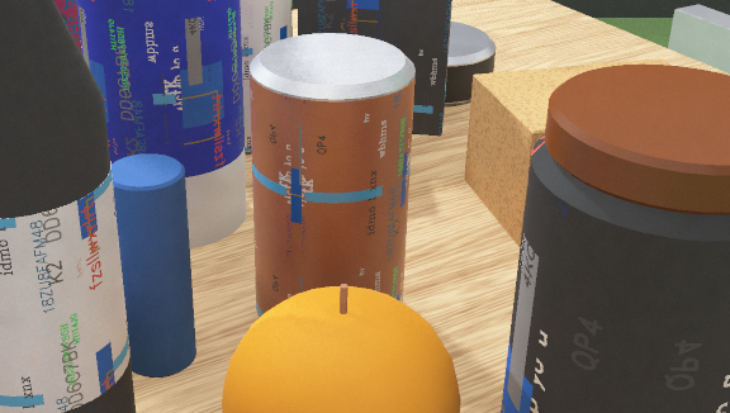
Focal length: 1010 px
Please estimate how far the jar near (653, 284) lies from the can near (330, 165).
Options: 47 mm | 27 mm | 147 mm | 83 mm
147 mm

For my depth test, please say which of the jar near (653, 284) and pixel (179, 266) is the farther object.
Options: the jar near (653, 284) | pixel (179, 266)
pixel (179, 266)

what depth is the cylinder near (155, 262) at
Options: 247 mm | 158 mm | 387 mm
387 mm

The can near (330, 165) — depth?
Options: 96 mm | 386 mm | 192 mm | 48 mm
386 mm

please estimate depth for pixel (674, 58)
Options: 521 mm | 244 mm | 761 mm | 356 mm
761 mm

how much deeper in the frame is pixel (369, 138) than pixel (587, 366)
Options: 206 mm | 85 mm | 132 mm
85 mm

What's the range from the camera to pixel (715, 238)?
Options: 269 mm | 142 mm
269 mm

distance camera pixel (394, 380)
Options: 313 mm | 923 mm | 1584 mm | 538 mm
313 mm

